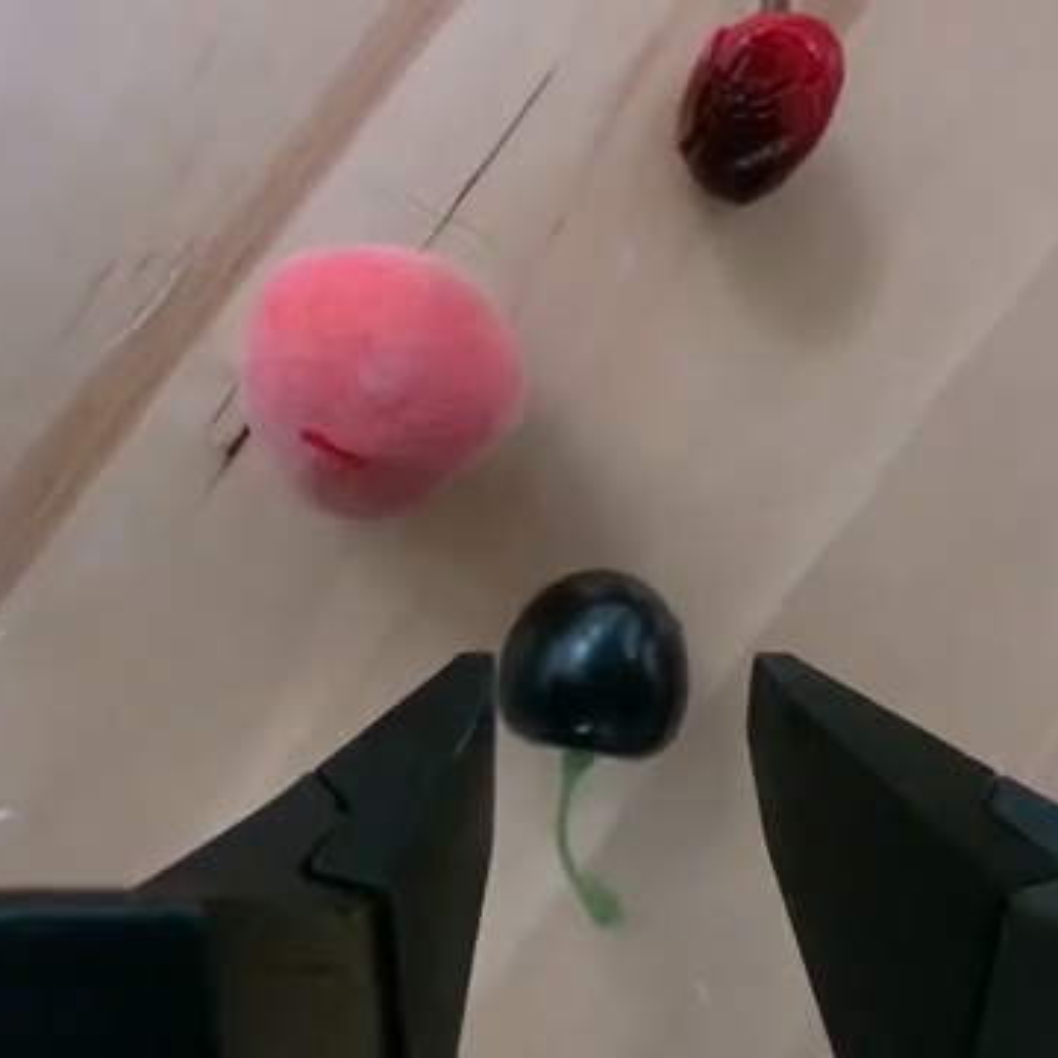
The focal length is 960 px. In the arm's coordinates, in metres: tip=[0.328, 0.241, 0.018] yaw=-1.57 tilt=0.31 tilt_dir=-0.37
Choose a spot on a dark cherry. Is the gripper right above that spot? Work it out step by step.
Dark cherry: pixel (595, 662)
Where the gripper would land: (623, 683)
Error right in the picture ~ -0.003 m
Error up in the picture ~ 0.003 m
Picture right, in the arm's axes = (cos(yaw), sin(yaw)) = (cos(-1.57), sin(-1.57)) = (0.001, -1.000)
Picture up, in the arm's axes = (-sin(yaw), cos(yaw)) = (1.000, 0.001)
Move = error right * picture right + error up * picture up = -0.003 * (0.001, -1.000) + 0.003 * (1.000, 0.001) = (0.003, 0.003) m
Target = tip + move = (0.328, 0.241) + (0.003, 0.003) = (0.331, 0.244) m
Distance to move = sqrt(0.003**2 + 0.003**2) = 0.004 m
Lined up (within 0.02 m)? 0.004 < 0.02, so yes
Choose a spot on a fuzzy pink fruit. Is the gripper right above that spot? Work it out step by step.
Fuzzy pink fruit: pixel (377, 374)
Where the gripper would land: (623, 683)
Error right in the picture ~ -0.029 m
Error up in the picture ~ 0.037 m
Picture right, in the arm's axes = (cos(yaw), sin(yaw)) = (cos(-1.57), sin(-1.57)) = (0.001, -1.000)
Picture up, in the arm's axes = (-sin(yaw), cos(yaw)) = (1.000, 0.001)
Move = error right * picture right + error up * picture up = -0.029 * (0.001, -1.000) + 0.037 * (1.000, 0.001) = (0.037, 0.029) m
Target = tip + move = (0.328, 0.241) + (0.037, 0.029) = (0.365, 0.270) m
Distance to move = sqrt(0.037**2 + 0.029**2) = 0.047 m
Lined up (within 0.02 m)? 0.047 >= 0.02, so no
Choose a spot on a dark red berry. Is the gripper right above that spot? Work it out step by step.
Dark red berry: pixel (762, 101)
Where the gripper would land: (623, 683)
Error right in the picture ~ 0.017 m
Error up in the picture ~ 0.072 m
Picture right, in the arm's axes = (cos(yaw), sin(yaw)) = (cos(-1.57), sin(-1.57)) = (0.001, -1.000)
Picture up, in the arm's axes = (-sin(yaw), cos(yaw)) = (1.000, 0.001)
Move = error right * picture right + error up * picture up = 0.017 * (0.001, -1.000) + 0.072 * (1.000, 0.001) = (0.072, -0.017) m
Target = tip + move = (0.328, 0.241) + (0.072, -0.017) = (0.400, 0.224) m
Distance to move = sqrt(0.072**2 + (-0.017)**2) = 0.074 m
Lined up (within 0.02 m)? 0.074 >= 0.02, so no
